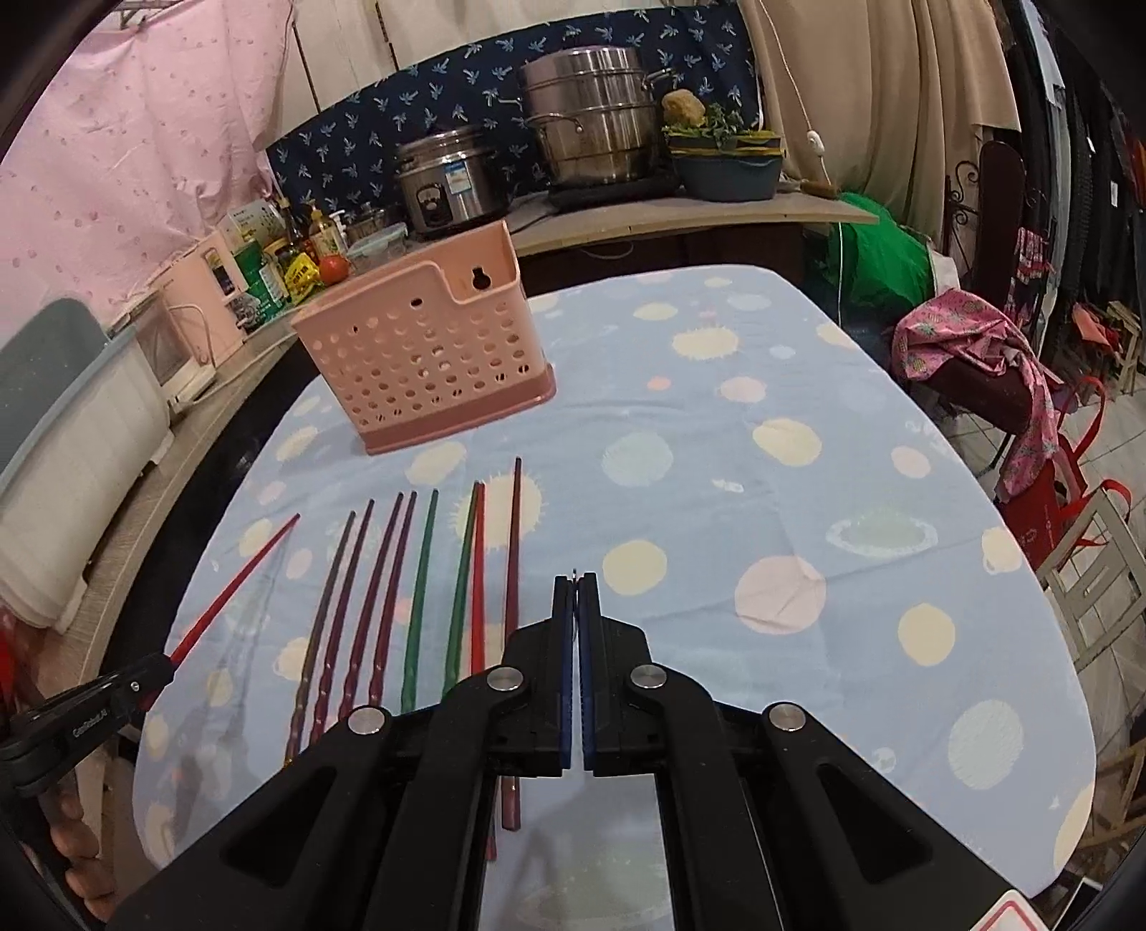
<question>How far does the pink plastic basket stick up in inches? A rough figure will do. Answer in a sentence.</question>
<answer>Its top is 6 inches up.</answer>
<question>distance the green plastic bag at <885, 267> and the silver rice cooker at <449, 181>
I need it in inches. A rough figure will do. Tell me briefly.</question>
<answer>38 inches or so.</answer>
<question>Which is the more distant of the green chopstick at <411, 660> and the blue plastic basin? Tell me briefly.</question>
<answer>the blue plastic basin</answer>
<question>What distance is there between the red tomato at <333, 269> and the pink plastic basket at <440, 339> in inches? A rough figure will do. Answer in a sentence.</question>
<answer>That's roughly 32 inches.</answer>
